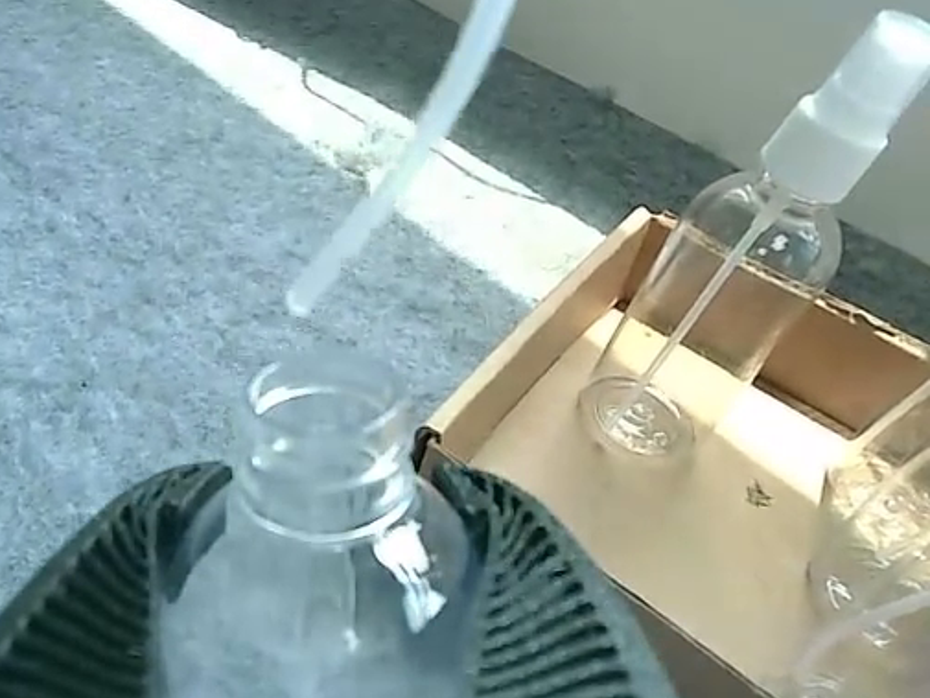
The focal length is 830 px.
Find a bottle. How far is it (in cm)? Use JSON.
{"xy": [752, 251], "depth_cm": 21.8}
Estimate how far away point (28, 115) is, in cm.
35.6
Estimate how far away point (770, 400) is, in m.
0.299
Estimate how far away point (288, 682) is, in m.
0.102
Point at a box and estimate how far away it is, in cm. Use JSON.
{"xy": [702, 542], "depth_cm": 24.9}
